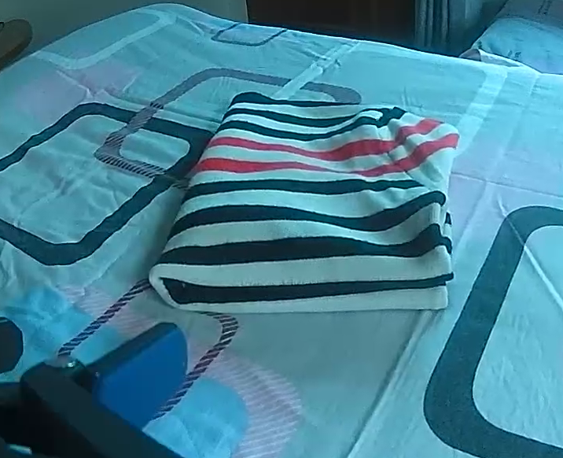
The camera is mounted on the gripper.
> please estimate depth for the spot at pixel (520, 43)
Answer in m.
1.461 metres
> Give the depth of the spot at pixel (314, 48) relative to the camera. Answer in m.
0.846 metres
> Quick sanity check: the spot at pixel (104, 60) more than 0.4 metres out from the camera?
Yes
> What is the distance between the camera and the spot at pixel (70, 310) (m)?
0.476 metres
